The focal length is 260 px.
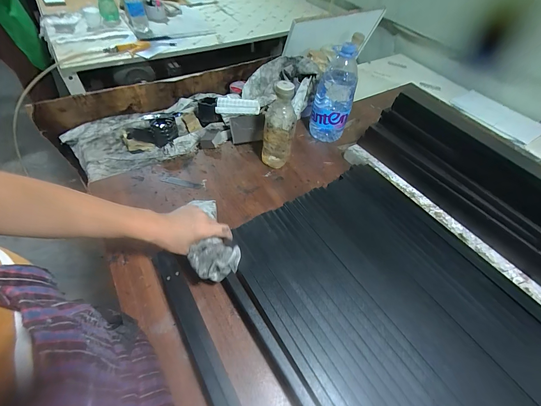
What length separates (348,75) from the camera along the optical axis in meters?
0.623

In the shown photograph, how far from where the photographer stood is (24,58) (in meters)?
1.495

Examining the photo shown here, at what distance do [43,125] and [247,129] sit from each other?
0.526 m

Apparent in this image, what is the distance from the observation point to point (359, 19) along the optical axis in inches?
30.65

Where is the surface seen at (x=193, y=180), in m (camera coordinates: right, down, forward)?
(-0.189, -0.056, 0.640)

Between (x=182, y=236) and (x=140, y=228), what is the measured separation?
0.210 ft

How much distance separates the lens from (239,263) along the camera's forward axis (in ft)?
1.568

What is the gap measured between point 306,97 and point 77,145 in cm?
63.4

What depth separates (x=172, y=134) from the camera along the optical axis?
26.85 inches

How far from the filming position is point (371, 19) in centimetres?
80.8

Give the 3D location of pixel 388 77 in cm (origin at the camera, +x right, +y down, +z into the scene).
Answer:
(45.1, -47.8, 100.0)

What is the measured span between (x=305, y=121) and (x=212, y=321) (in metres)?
0.639

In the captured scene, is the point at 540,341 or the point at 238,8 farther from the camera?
the point at 238,8

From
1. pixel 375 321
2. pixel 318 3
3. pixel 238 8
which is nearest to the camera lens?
pixel 375 321

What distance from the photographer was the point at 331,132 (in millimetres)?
741

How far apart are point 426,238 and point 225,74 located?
28.26 inches

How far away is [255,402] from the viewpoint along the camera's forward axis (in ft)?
1.252

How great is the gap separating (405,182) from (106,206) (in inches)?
24.34

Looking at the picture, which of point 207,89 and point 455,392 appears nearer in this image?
point 455,392

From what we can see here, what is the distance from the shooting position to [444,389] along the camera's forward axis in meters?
0.378

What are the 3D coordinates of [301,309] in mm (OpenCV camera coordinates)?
(51, 175, 433)

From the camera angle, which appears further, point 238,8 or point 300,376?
point 238,8

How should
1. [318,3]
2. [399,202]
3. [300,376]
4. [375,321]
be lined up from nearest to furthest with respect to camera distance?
[300,376] < [375,321] < [399,202] < [318,3]
